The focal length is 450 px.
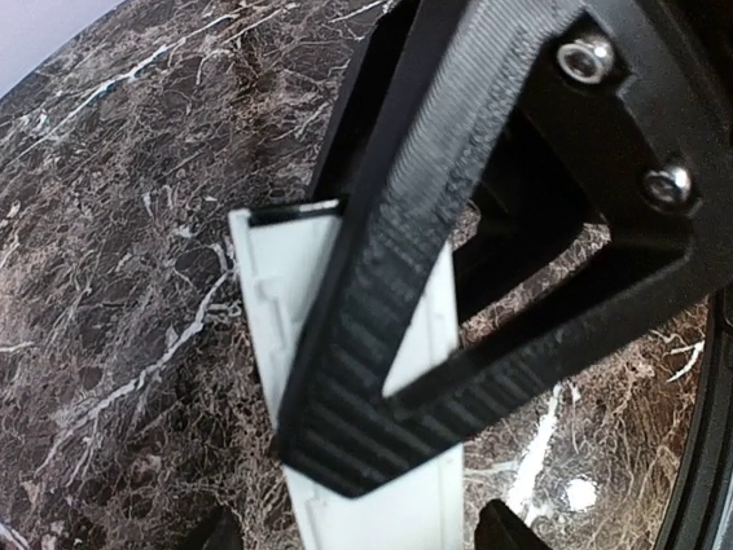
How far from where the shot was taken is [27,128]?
0.321 meters

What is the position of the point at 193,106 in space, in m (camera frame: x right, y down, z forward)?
(-0.144, -0.143, 0.338)

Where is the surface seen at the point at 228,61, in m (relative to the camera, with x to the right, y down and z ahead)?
(-0.126, -0.200, 0.368)

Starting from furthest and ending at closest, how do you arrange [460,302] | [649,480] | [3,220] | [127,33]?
[127,33] > [3,220] > [649,480] > [460,302]

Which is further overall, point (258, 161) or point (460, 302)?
point (258, 161)

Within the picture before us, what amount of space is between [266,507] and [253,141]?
255mm

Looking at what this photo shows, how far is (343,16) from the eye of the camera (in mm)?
416

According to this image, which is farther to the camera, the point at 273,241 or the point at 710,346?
the point at 710,346

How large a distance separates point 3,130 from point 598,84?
488mm

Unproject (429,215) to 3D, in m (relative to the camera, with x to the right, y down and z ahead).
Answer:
(0.007, -0.006, 0.046)

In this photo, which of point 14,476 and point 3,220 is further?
point 3,220

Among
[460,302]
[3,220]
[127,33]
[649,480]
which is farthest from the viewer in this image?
[127,33]

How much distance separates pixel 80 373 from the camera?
232mm

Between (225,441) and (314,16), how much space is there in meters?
0.411

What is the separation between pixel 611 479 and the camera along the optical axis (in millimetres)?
229

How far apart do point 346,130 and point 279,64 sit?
1.112 ft

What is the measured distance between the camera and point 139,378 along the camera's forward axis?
0.771 ft

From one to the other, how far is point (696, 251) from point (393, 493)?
0.189 feet

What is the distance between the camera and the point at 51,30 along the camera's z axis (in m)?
0.387

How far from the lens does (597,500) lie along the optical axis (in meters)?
0.223

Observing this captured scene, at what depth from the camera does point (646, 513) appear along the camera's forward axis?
219 millimetres

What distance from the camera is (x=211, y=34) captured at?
39.0 cm

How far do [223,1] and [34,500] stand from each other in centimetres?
50.6
